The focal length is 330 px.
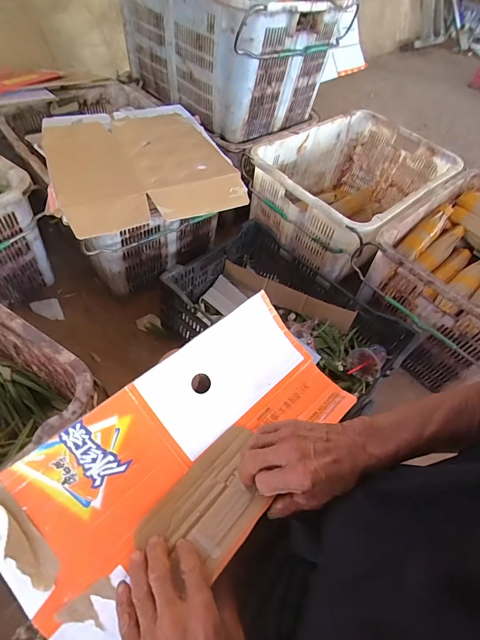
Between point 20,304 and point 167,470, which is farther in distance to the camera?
point 20,304

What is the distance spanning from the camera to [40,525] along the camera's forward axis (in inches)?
13.04

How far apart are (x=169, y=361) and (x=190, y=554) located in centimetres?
20.6

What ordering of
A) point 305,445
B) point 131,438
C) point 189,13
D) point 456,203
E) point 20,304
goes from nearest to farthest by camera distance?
point 305,445, point 131,438, point 189,13, point 20,304, point 456,203

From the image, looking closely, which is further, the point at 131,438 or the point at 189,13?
the point at 189,13

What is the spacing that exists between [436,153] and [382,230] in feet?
2.021

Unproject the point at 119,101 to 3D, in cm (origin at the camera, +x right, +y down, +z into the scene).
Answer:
(-41.5, -75.2, 114.2)

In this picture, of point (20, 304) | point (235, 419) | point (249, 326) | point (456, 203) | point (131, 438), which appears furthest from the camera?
point (456, 203)

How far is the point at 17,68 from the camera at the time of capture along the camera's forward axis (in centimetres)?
128.5

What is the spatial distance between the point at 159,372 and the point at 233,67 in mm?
882

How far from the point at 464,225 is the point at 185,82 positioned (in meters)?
0.991

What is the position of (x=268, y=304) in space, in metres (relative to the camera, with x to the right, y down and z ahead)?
(0.042, -0.024, 0.494)

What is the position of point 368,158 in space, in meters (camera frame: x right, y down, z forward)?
(0.573, -0.724, 1.486)

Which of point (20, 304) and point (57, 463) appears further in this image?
point (20, 304)

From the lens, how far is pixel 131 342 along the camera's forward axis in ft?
3.308

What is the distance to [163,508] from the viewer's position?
14.47 inches

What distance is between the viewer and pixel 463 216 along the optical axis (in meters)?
1.091

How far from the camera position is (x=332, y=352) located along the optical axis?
0.954 metres

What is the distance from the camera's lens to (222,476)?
0.394 metres

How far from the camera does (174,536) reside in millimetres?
353

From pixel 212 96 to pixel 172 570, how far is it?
1127 mm

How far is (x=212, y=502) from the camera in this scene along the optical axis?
377mm

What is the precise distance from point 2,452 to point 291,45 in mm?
1225
